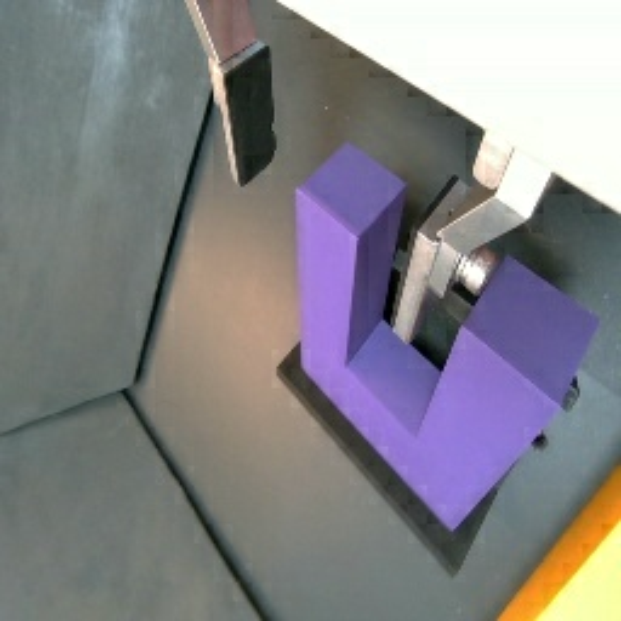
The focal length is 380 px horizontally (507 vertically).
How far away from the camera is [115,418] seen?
35.7 cm

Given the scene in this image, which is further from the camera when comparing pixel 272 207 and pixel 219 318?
pixel 219 318

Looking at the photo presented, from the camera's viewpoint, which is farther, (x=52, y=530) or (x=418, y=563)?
(x=52, y=530)

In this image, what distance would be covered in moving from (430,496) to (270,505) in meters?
0.139

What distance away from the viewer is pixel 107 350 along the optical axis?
13.32 inches

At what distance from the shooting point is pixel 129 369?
34.7 cm

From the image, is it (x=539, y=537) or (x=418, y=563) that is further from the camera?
(x=418, y=563)

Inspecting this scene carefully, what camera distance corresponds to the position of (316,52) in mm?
240

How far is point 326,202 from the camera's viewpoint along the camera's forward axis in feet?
0.451

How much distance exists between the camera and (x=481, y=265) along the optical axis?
0.120 meters

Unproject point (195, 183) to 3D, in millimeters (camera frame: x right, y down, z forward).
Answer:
(-88, -77, 306)

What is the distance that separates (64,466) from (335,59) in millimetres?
342

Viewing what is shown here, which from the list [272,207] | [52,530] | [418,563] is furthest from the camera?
[52,530]

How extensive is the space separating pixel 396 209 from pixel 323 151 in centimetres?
11.0

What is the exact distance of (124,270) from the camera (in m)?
0.317

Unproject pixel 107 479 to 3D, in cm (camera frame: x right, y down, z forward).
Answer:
(-17.3, 11.2, 33.1)

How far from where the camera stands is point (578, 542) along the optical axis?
0.160 m

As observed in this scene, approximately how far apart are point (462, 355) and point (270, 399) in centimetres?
17.7

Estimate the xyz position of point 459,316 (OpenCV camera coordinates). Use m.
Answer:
(0.064, 0.002, 0.155)

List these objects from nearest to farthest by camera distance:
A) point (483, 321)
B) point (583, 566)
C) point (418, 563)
point (483, 321), point (583, 566), point (418, 563)

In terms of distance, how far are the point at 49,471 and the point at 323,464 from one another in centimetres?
25.9

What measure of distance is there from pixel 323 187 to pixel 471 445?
8.8 cm

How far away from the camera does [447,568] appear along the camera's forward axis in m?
0.174
